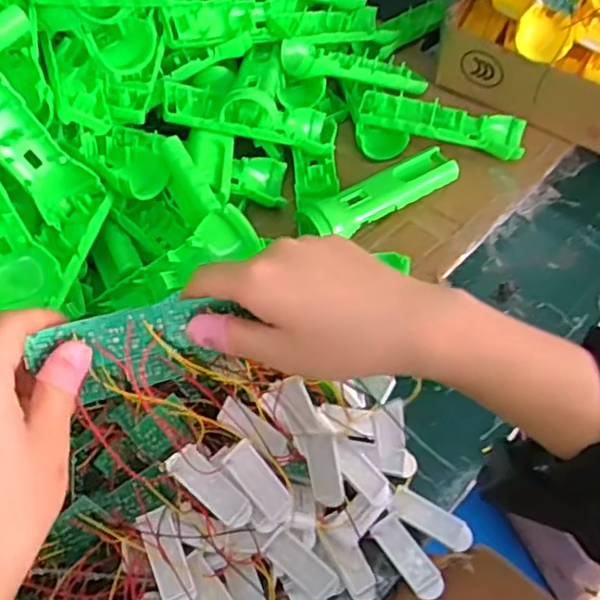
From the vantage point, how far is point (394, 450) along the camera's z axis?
1.492ft

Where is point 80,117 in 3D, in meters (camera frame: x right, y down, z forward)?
(-0.168, -0.140, 0.480)

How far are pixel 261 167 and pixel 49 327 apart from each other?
33.5cm

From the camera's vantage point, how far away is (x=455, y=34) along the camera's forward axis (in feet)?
2.12

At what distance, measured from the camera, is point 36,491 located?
265mm

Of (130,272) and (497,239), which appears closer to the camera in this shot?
(130,272)

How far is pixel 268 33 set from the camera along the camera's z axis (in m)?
0.65

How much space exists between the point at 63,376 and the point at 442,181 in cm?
41.6

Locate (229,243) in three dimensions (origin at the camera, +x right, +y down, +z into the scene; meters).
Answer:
(-0.055, -0.043, 0.485)

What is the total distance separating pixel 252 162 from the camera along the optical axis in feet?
1.98

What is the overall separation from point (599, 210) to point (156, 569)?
507 mm

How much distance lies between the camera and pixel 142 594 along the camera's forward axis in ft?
1.22

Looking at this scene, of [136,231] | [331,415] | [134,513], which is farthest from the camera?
[136,231]

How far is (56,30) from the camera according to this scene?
0.53 meters

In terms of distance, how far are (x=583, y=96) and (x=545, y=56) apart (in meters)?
0.05

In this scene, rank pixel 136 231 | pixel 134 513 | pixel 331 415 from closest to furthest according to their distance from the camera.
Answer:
pixel 134 513 < pixel 331 415 < pixel 136 231

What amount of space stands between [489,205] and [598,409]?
0.36m

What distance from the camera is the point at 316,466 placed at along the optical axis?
1.320 ft

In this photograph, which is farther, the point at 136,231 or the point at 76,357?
the point at 136,231

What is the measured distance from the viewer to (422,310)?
0.28 meters

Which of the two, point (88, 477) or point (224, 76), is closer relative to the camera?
point (88, 477)

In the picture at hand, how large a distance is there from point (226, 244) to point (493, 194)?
0.915 ft

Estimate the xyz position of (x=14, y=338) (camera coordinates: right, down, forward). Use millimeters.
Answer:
(-132, 18, 290)
